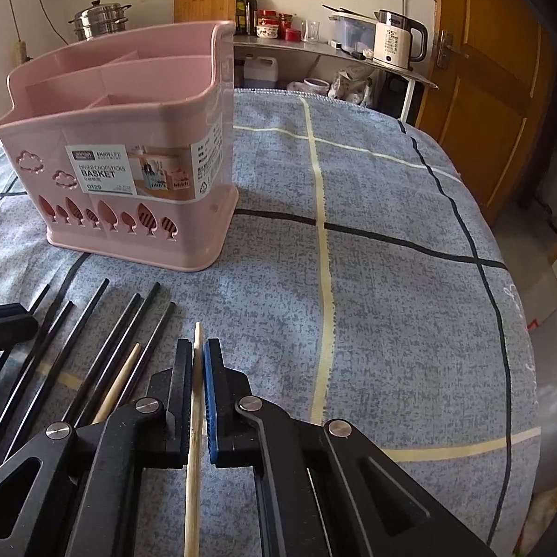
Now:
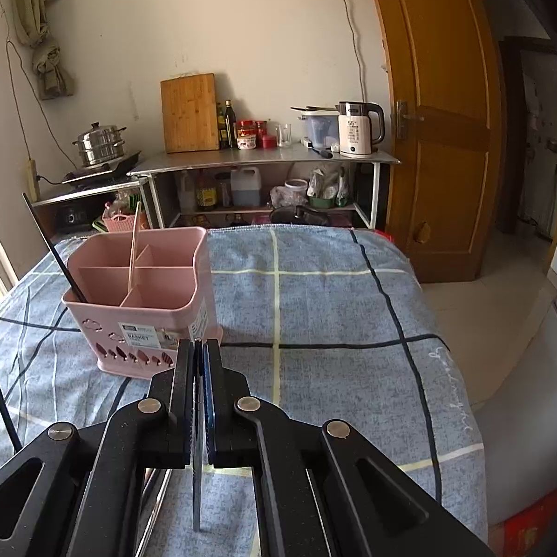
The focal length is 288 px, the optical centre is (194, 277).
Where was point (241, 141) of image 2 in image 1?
[261, 29]
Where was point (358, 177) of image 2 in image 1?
[385, 93]
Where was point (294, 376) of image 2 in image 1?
[351, 273]
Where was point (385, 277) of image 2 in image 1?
[444, 180]
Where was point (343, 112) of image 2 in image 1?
[383, 20]
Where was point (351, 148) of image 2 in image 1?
[387, 57]
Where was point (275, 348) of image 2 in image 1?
[320, 227]
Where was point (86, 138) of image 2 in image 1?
[84, 14]
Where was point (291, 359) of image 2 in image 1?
[344, 248]
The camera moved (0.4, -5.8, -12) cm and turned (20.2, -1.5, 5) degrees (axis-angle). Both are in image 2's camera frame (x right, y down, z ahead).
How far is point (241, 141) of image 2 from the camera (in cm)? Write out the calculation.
Match in image 1: (261, 29)
Lens distortion: too large to triangulate
Depth by eye ≈ 130.5 cm
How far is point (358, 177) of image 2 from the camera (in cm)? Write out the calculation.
Match in image 1: (385, 93)
Lens distortion: too large to triangulate
Depth by eye ≈ 129.2 cm
